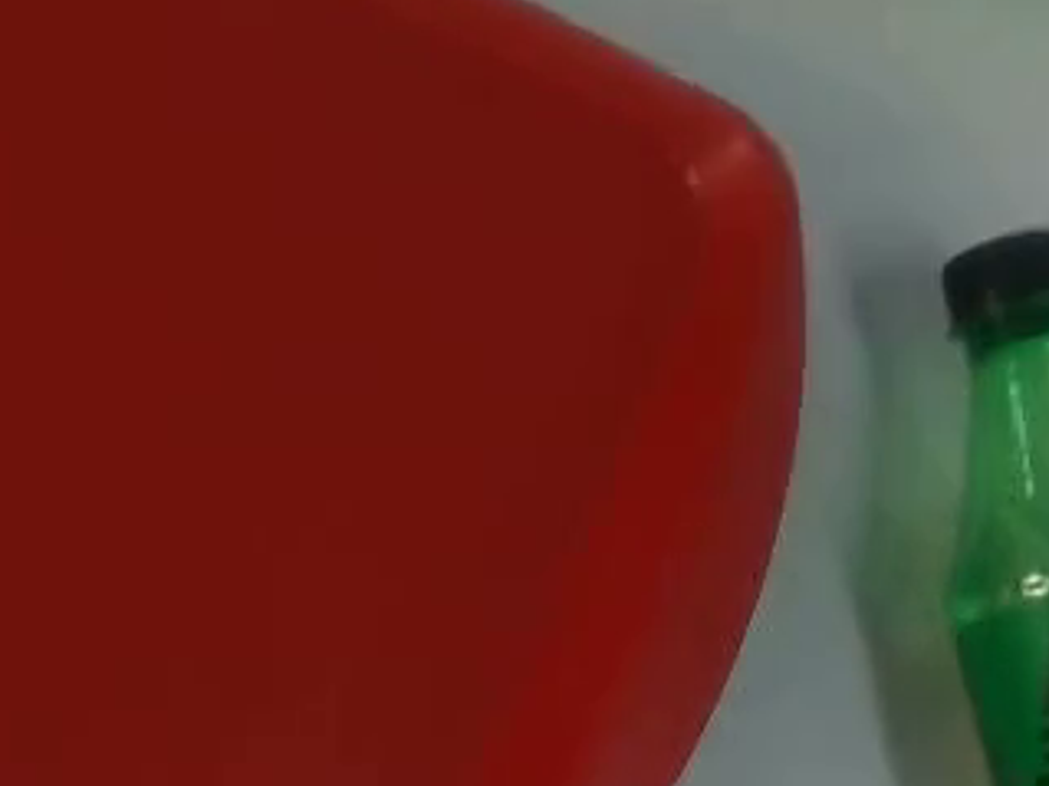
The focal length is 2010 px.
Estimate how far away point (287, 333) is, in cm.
45.5
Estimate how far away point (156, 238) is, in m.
0.46
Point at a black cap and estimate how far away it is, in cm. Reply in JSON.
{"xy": [1014, 284], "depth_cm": 44.9}
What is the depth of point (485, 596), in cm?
45.0
